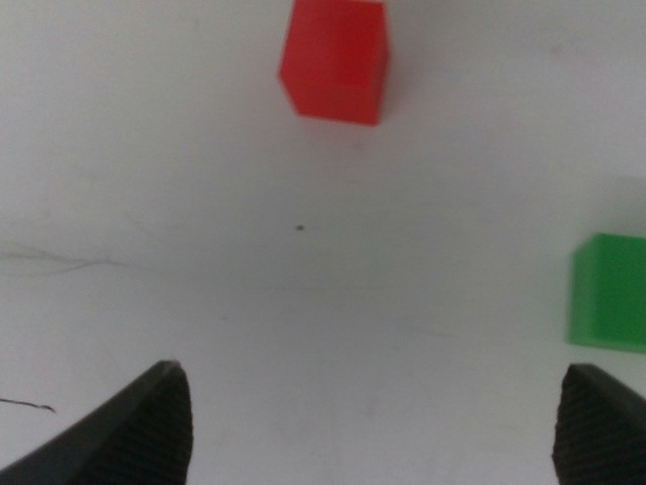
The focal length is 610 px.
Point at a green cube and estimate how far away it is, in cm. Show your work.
Pixel: (638, 287)
Endpoints: (635, 350), (642, 239)
Apparent size = √((642 − 635)² + (350 − 239)²) = 111 px
Real size ≈ 5.0 cm
Depth = focal length × real size / apparent size = 610 × 5.0 / 111 = 27.5 cm
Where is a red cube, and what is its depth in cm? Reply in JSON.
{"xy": [335, 49], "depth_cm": 31.6}
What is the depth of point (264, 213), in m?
0.353
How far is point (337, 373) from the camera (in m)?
0.329
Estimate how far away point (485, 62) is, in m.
0.359
